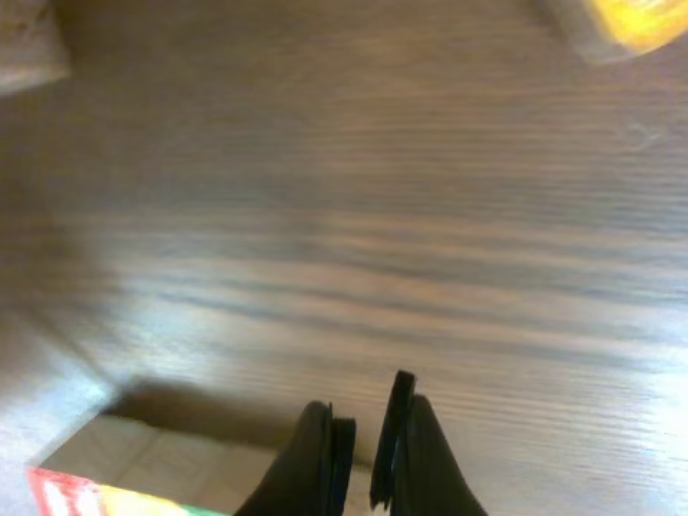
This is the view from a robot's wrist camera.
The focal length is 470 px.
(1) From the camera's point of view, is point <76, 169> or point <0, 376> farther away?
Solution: Point <0, 376>
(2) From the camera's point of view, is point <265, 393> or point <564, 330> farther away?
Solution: Point <265, 393>
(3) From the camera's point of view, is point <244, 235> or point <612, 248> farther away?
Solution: Point <244, 235>
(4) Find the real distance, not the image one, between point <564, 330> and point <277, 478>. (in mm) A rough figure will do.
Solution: 97mm
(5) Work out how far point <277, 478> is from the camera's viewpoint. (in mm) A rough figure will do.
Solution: 61mm
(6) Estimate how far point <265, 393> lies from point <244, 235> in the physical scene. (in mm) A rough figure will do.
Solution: 57mm
